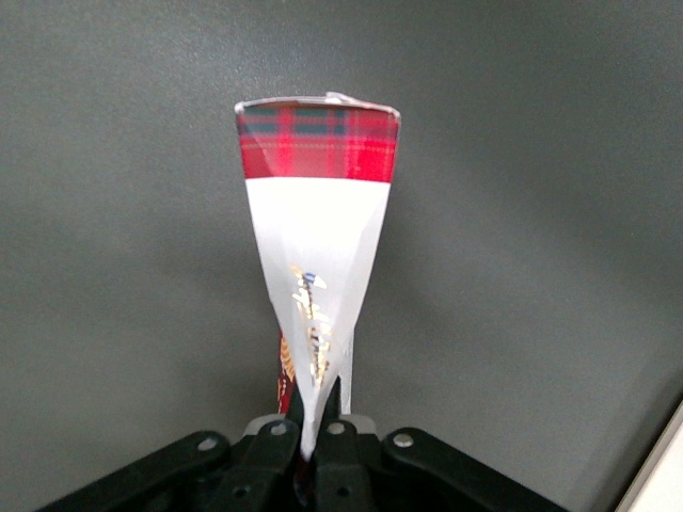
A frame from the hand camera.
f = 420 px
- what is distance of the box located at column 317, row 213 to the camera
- 10.9 centimetres
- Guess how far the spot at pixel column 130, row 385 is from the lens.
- 21.9 centimetres
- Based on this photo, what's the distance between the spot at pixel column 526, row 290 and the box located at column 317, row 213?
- 16.5 centimetres
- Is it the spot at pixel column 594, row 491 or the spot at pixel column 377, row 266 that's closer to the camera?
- the spot at pixel column 377, row 266
